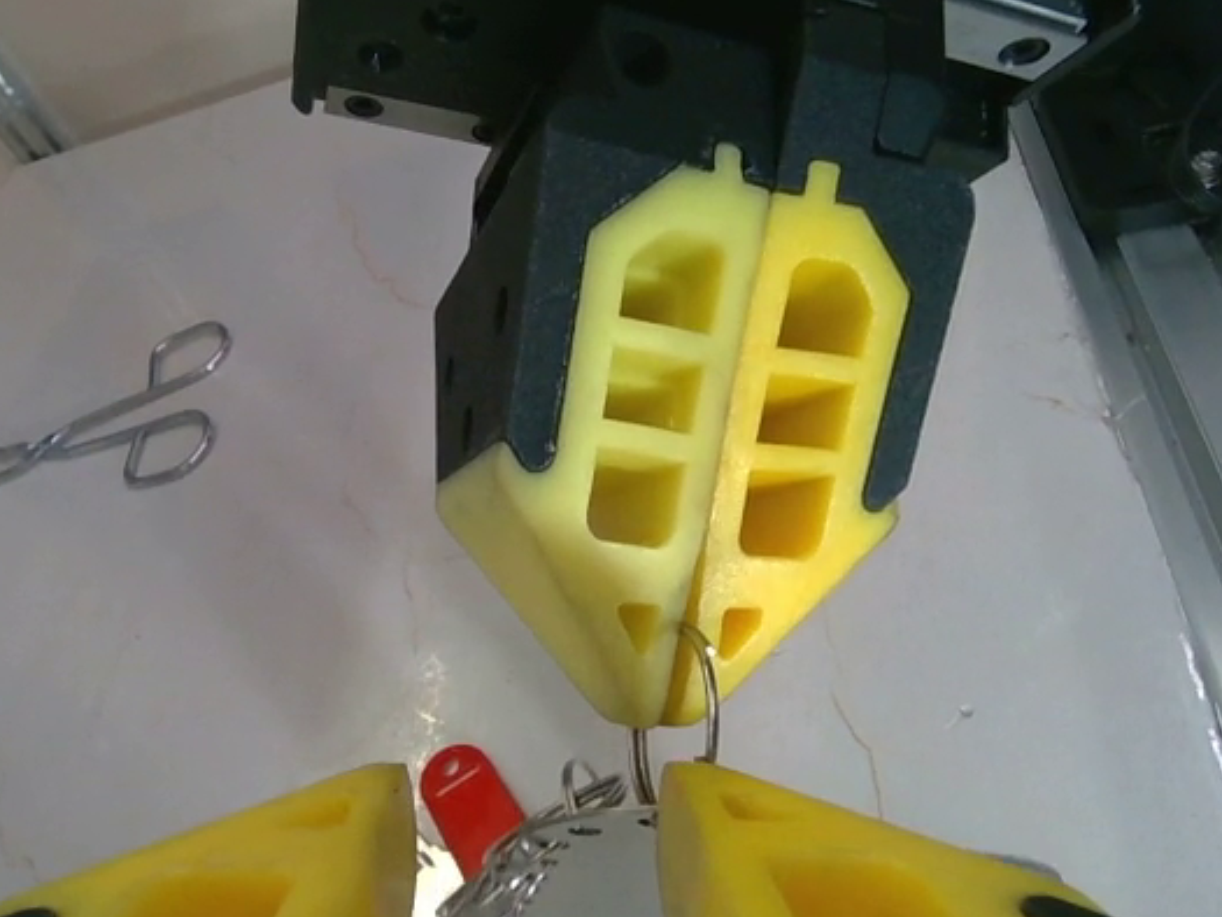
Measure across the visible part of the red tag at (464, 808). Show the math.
Physical size ≈ 2.3 cm
Opposite edges: (436, 826), (505, 784)
Apparent size = √((505 - 436)² + (826 - 784)²) = 81 px
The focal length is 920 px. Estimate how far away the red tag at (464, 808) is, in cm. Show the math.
Distance from the camera = focal length · physical size / apparent size = 920 · 2.3 / 81 = 26.1 cm
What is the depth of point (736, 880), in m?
0.068
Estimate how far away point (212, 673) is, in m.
0.329
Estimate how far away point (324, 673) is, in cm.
31.1
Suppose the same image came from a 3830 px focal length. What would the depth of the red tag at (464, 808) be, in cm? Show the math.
Distance from the camera = focal length · physical size / apparent size = 3830 · 2.3 / 81 = 108.8 cm
